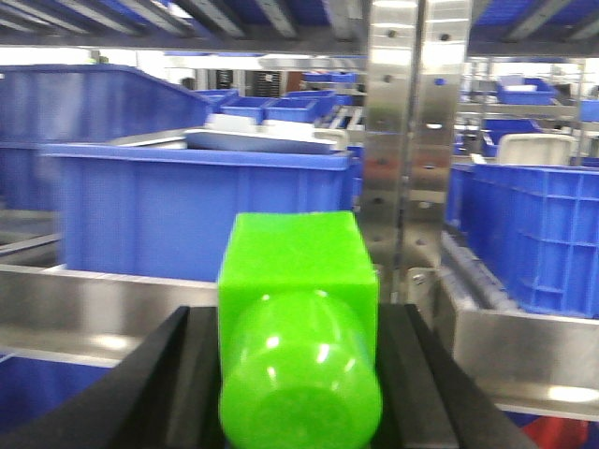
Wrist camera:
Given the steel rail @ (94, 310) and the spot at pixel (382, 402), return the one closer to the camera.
the spot at pixel (382, 402)
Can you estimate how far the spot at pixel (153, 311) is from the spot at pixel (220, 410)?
48.6 centimetres
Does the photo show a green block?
yep
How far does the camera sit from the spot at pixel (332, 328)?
8.4 centimetres
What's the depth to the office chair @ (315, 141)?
I can't see the office chair here.
